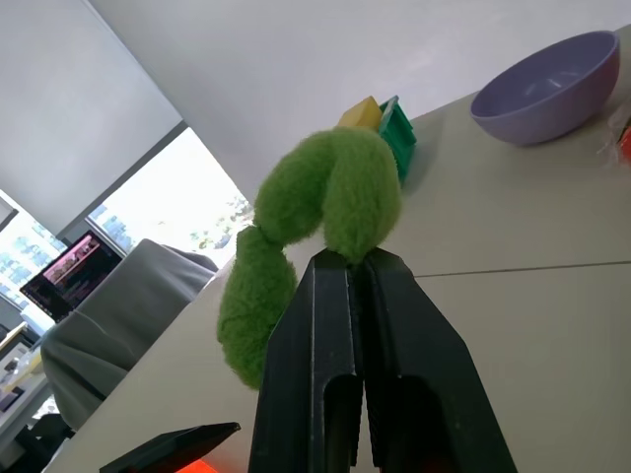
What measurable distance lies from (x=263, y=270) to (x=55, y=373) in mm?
1015

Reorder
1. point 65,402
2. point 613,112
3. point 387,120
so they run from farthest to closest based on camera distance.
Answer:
1. point 65,402
2. point 387,120
3. point 613,112

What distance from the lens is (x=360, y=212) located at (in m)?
0.091

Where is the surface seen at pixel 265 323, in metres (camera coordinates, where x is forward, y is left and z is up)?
(0.102, 0.012, -0.023)

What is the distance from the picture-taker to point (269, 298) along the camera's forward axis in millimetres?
104

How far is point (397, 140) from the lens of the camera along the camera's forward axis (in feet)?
1.800

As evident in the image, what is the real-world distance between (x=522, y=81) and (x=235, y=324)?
0.486 m

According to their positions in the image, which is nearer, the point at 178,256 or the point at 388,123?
the point at 388,123

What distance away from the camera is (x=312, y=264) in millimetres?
84

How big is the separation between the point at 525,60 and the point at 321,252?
1.597 ft

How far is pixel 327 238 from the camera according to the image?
0.309 feet

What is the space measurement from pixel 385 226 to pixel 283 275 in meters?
0.032

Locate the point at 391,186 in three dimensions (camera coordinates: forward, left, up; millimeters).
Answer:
(95, -19, 12)

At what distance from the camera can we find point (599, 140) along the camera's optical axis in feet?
1.063

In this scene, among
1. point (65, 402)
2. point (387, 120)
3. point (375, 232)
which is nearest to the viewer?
point (375, 232)

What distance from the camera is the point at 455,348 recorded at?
6.4 centimetres

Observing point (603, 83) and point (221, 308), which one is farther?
point (603, 83)

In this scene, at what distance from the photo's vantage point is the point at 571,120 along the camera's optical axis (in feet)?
1.169

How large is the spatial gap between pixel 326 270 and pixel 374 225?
0.058 ft

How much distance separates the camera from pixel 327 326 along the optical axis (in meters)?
0.066

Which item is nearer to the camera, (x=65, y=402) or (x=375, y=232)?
(x=375, y=232)

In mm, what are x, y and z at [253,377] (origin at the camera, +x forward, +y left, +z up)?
(100, 15, -36)
